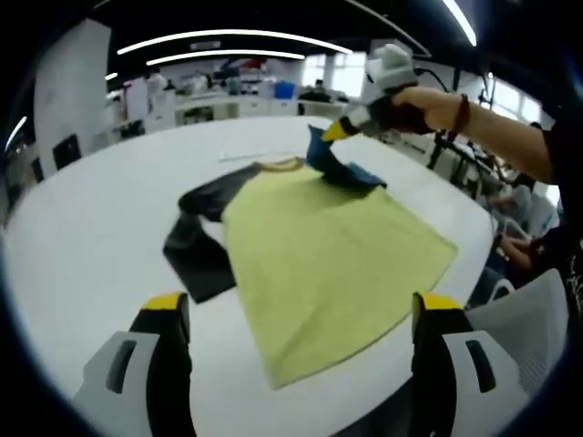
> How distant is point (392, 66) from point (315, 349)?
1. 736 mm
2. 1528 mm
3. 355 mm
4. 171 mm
3
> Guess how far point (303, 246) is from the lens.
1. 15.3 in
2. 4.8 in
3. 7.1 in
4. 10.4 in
4
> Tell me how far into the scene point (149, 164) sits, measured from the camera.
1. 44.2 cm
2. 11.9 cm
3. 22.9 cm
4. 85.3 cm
1
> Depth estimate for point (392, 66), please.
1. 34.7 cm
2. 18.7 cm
2
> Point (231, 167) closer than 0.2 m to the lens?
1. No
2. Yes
1
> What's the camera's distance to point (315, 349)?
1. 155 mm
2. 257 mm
1
